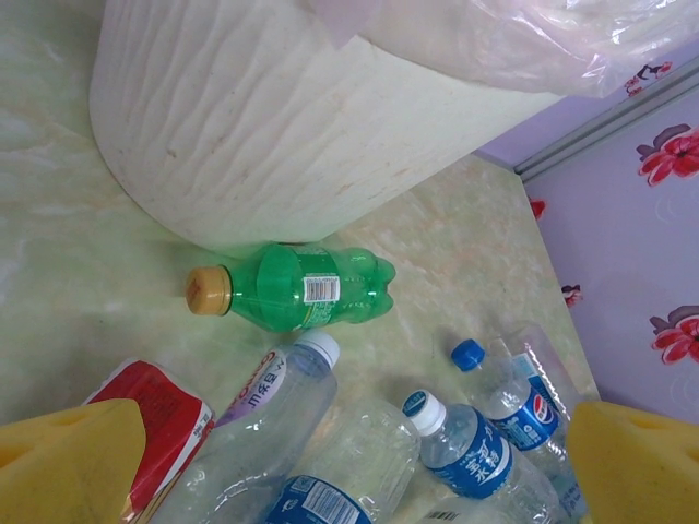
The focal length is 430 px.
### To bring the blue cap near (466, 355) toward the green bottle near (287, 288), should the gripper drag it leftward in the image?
yes

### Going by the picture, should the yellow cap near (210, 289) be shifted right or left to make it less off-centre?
right

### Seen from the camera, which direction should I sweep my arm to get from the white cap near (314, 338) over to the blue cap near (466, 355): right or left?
right

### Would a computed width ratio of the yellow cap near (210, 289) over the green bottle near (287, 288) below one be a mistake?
no

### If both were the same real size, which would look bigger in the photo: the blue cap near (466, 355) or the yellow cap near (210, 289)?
the yellow cap

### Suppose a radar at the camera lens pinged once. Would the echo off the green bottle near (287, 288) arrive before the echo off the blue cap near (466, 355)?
yes

